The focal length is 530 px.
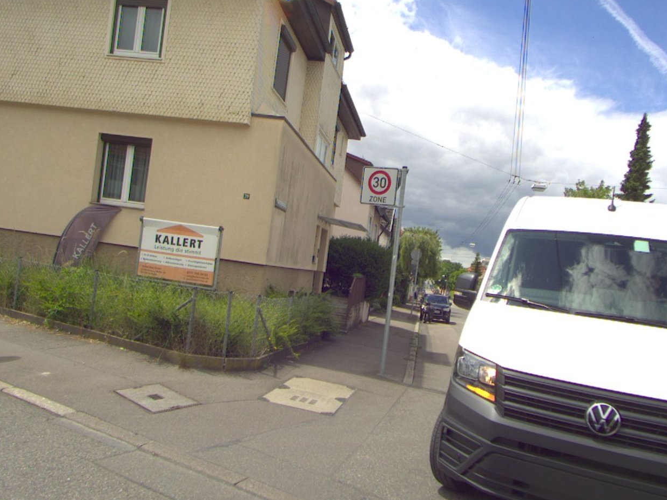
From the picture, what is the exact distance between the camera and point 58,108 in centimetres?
1134

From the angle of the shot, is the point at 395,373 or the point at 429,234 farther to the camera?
the point at 429,234

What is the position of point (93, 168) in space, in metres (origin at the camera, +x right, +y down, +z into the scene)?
(-4.92, -1.60, 11.15)

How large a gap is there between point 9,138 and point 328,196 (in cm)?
785

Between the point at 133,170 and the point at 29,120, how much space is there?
95.7 inches

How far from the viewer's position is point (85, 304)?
26.8 feet

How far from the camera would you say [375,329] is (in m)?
17.1

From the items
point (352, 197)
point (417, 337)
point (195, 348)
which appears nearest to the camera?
point (195, 348)

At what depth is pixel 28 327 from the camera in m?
8.11

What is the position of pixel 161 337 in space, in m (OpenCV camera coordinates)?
(-2.30, 1.13, 7.13)

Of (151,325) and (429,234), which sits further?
(429,234)

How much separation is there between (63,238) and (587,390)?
34.4 feet

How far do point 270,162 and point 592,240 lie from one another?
7.13 meters

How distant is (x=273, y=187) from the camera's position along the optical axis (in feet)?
34.4

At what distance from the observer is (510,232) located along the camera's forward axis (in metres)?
4.72

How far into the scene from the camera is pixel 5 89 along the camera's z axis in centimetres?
1144

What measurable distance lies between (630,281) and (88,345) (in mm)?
6663

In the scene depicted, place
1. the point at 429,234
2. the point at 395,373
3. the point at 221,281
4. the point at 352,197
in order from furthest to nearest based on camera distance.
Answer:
the point at 429,234, the point at 352,197, the point at 221,281, the point at 395,373

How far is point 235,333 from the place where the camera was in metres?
6.99

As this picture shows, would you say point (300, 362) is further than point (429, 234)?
No

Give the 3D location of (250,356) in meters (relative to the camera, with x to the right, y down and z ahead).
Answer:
(-1.14, 1.40, 7.24)

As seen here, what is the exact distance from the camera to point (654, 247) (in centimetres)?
414

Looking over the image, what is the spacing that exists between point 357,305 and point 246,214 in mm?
6635
